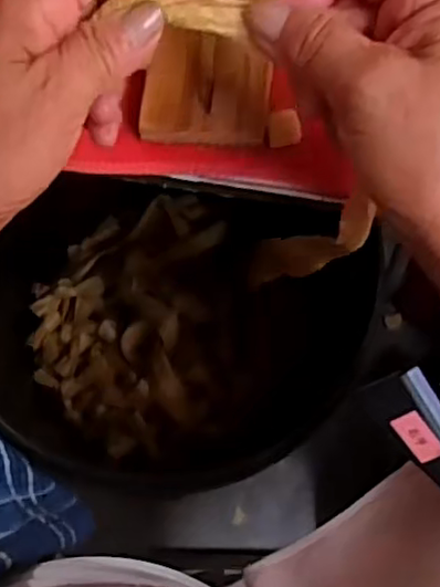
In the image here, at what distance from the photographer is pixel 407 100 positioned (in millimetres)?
265

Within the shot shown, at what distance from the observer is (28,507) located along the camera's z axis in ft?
1.513

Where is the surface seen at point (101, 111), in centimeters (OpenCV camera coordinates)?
(-5.2, -7.4, 30.9)

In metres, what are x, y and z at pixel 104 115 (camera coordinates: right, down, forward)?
(-0.051, -0.073, 0.312)

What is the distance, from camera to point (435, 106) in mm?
265

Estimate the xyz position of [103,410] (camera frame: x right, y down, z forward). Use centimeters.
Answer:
(-11.1, 11.2, 64.4)

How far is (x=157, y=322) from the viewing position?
2.108 feet

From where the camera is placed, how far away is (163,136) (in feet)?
1.177

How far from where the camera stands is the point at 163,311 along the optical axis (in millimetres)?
646

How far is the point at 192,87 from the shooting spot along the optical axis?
35.8 cm

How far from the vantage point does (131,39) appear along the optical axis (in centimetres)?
28.8

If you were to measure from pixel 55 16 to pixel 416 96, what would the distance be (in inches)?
5.20

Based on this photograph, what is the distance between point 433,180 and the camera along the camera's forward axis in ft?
0.873
